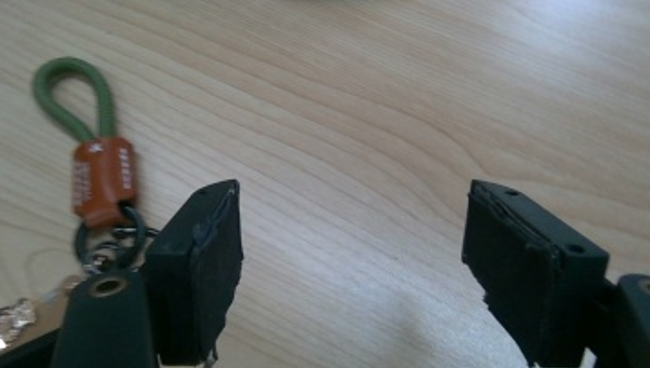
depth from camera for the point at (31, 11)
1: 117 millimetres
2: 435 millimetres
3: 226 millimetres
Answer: 3
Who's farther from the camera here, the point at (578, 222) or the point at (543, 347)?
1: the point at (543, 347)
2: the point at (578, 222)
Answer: 2
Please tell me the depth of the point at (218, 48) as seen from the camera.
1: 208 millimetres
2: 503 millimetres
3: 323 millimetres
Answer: 1
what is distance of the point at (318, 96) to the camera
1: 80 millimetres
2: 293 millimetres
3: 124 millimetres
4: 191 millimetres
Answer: 4
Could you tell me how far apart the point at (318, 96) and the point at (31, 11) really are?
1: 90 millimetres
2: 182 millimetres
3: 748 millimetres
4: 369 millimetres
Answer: 2
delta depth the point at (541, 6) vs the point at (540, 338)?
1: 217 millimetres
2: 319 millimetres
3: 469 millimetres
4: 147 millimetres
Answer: 4
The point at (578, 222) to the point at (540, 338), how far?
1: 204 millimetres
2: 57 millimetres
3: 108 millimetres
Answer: 3
